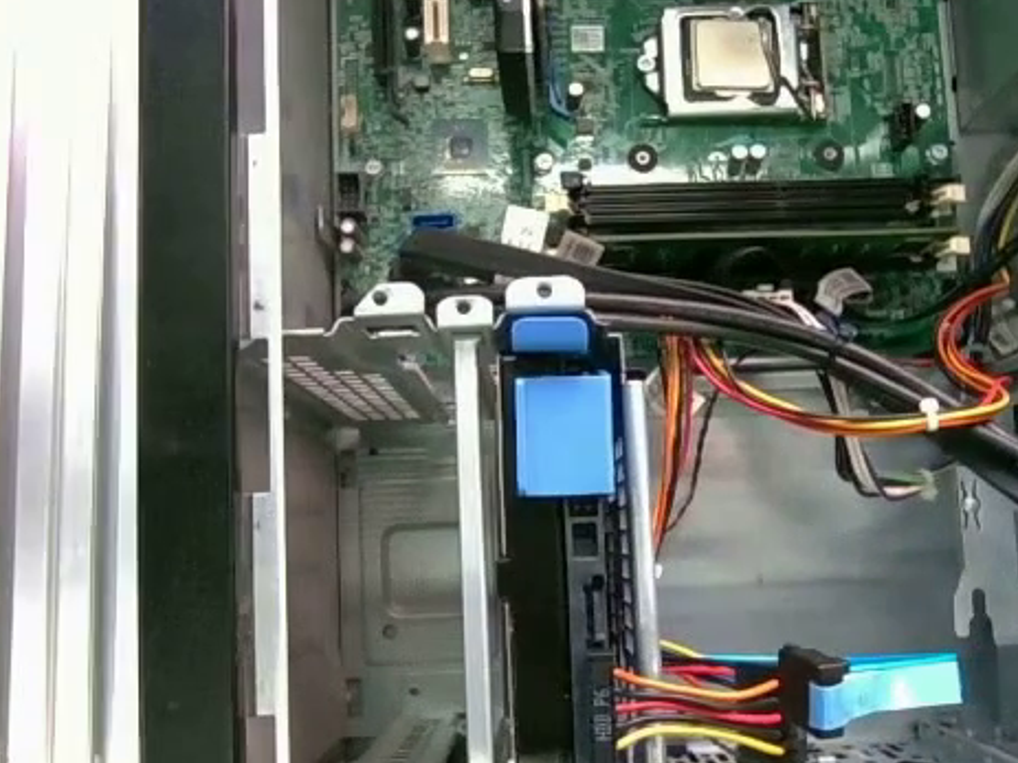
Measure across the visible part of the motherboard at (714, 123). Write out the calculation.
Actual size ≈ 24.5 cm
Opposite edges: (335, 123), (950, 123)
Size in pixels = 950 - 335 = 615 px
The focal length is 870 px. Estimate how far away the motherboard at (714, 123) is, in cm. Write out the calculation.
Depth = focal length * actual size / size in pixels = 870 * 24.5 / 615 = 34.7 cm
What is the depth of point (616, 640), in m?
0.194
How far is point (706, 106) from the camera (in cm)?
33.9
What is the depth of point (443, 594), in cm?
33.7
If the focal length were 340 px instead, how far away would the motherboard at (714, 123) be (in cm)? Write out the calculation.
Depth = focal length * actual size / size in pixels = 340 * 24.5 / 615 = 13.5 cm
